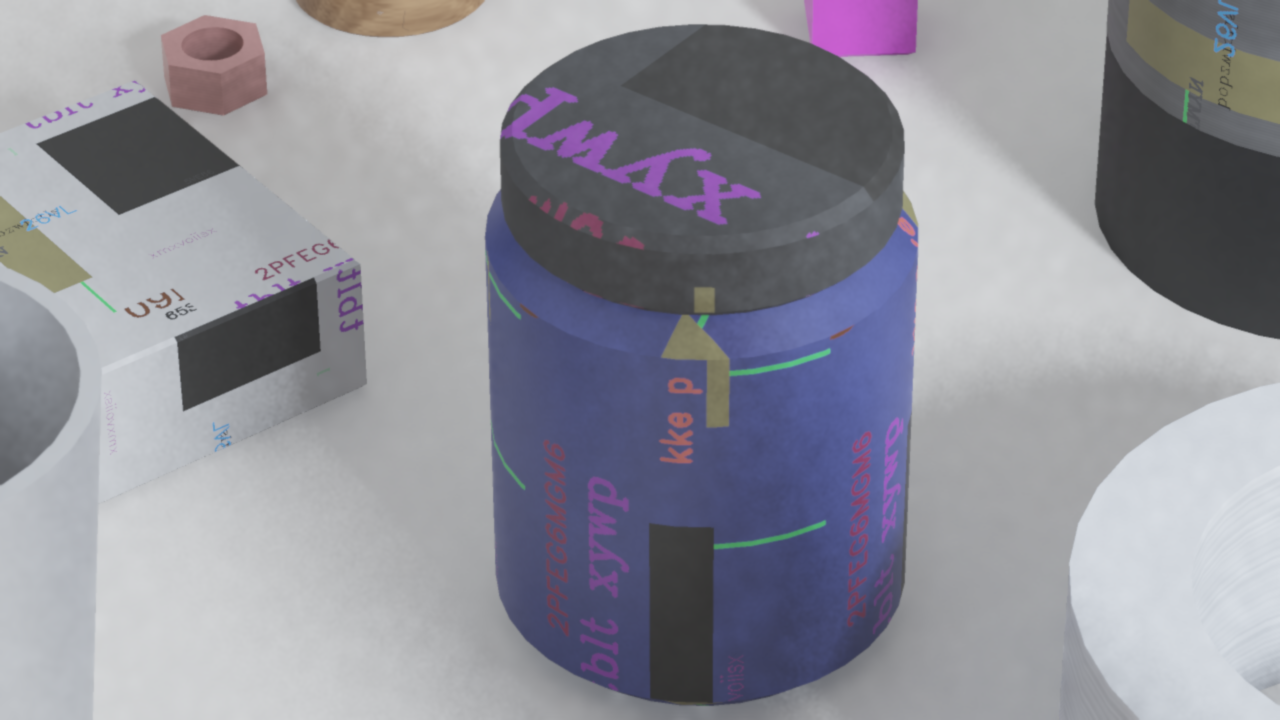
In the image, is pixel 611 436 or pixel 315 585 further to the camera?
pixel 315 585

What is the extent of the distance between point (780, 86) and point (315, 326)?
0.391 ft

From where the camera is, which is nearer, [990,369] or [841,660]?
[841,660]

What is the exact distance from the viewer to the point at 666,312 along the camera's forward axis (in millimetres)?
667

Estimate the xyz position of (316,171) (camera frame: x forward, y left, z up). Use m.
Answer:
(0.843, 0.063, 0.037)

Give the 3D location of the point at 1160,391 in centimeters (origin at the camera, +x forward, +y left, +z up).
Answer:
(78.5, -9.4, -0.6)

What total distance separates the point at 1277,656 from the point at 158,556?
192 mm

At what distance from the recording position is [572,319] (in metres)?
0.672

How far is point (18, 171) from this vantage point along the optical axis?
2.600 ft

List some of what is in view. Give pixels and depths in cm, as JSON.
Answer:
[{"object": "jar", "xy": [701, 362], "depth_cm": 66.6}]

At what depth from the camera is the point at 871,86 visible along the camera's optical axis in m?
0.691

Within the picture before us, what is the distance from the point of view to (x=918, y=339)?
798 mm

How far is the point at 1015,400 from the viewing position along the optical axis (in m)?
0.783

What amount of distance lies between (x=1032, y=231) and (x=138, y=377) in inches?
7.10

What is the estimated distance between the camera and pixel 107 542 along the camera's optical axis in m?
0.751

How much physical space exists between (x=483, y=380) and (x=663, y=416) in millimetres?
119

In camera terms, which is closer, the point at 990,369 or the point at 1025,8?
the point at 990,369

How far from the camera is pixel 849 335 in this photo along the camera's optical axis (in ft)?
2.210
